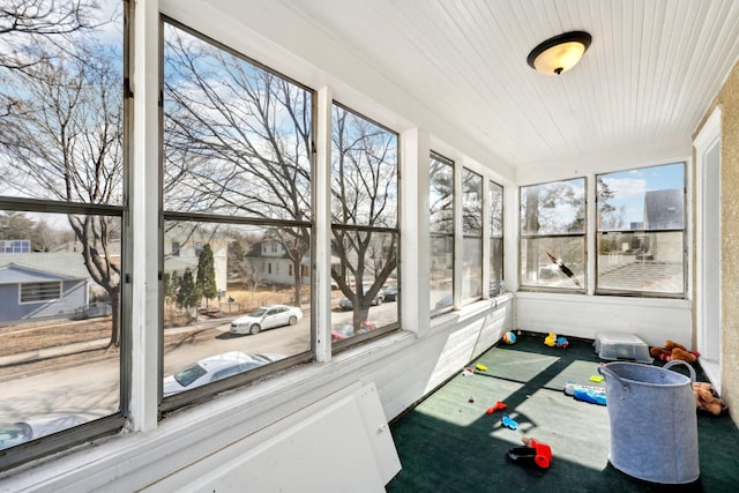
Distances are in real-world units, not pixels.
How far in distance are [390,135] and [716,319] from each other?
4.10 metres

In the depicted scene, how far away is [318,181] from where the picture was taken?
222 centimetres

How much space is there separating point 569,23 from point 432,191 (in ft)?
5.79

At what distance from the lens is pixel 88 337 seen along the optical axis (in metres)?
1.32

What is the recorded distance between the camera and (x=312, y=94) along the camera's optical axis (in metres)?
2.25

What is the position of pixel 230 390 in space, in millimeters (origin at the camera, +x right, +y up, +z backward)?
(-725, -753, -1728)

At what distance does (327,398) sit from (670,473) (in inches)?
81.7

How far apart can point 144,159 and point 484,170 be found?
13.7ft

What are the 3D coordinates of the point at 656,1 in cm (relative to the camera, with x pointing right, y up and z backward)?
(160, 136, -185)

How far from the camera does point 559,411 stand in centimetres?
284

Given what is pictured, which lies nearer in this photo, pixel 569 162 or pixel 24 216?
pixel 24 216

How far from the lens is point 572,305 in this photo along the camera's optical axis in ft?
16.6

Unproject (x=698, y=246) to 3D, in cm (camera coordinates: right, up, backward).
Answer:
(378, 0, -382)

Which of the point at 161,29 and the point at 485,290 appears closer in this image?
the point at 161,29

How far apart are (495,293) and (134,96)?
4.99 meters

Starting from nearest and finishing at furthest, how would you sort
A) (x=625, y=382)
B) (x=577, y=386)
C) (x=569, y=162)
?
(x=625, y=382)
(x=577, y=386)
(x=569, y=162)

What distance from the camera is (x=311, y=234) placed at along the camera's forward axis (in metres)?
2.21

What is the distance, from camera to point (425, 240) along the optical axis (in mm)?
3082

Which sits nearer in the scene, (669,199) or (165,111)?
(165,111)

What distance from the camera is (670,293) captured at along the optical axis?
4.52 metres

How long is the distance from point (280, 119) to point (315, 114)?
11.7 inches

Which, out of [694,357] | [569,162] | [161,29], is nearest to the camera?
[161,29]

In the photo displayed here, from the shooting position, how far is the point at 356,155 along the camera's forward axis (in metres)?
2.66
